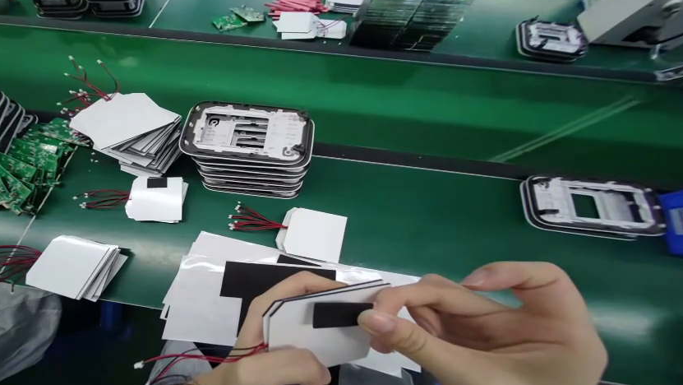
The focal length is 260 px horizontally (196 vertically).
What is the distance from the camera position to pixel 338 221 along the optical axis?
1.272 ft

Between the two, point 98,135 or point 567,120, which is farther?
point 567,120

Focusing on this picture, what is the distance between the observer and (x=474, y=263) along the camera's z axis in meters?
1.223

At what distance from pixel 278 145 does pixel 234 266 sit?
0.220 meters

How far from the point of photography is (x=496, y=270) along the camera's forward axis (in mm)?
155

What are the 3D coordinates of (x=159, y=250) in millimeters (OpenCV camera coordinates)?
(-251, 109, 299)

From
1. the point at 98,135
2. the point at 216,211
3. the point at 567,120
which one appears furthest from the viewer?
the point at 567,120

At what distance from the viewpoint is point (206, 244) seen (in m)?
0.323

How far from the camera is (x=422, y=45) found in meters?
0.689

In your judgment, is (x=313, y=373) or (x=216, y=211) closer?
(x=313, y=373)

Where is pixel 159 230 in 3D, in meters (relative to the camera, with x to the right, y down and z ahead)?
(-0.258, 0.071, 0.310)

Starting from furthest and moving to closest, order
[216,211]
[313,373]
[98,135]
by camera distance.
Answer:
[216,211] → [98,135] → [313,373]

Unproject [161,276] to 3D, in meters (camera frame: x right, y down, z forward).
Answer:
(-0.239, 0.154, 0.286)

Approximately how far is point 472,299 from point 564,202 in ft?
1.552

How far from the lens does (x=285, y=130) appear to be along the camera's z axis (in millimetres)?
338

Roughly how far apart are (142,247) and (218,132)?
0.249 m

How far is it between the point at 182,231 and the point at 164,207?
0.056 meters

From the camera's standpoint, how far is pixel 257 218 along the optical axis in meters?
0.366

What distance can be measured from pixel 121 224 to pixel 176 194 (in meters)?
0.107

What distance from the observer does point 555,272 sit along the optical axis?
156mm

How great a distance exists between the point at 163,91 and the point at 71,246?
0.400m

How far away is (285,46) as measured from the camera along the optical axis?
0.587 m
